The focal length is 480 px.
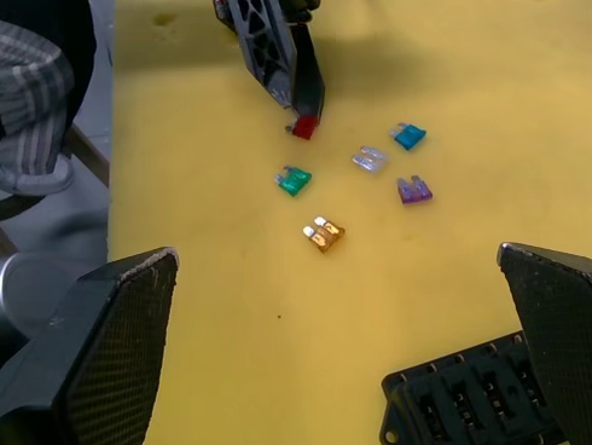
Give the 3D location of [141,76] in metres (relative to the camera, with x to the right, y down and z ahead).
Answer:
(-0.112, -0.106, 0.344)

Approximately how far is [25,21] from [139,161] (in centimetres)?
39.2

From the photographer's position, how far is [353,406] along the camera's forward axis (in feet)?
0.746

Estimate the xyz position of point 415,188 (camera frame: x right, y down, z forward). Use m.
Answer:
(0.073, -0.021, 0.291)

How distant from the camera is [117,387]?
7.0 centimetres

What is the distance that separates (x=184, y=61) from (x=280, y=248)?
0.569 feet

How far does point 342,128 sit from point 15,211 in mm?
740

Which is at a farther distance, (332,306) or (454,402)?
(332,306)

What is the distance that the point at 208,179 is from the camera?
296 millimetres

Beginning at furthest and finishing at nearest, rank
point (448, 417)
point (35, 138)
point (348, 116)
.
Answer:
point (35, 138) > point (348, 116) > point (448, 417)

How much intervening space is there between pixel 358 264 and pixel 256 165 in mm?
91

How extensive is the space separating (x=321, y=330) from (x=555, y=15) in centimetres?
33.5

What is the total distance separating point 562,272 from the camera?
0.081 meters

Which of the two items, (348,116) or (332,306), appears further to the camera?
(348,116)

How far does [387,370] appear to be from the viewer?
0.777 ft

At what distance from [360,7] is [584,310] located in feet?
1.182

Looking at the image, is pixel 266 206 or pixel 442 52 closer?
pixel 266 206

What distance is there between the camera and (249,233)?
27.5cm

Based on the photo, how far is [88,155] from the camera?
848mm

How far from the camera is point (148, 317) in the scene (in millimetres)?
84

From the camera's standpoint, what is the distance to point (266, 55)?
28.2cm

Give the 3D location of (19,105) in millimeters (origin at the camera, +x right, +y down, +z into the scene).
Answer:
(-371, -157, 633)

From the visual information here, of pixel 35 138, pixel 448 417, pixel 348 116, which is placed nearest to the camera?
pixel 448 417
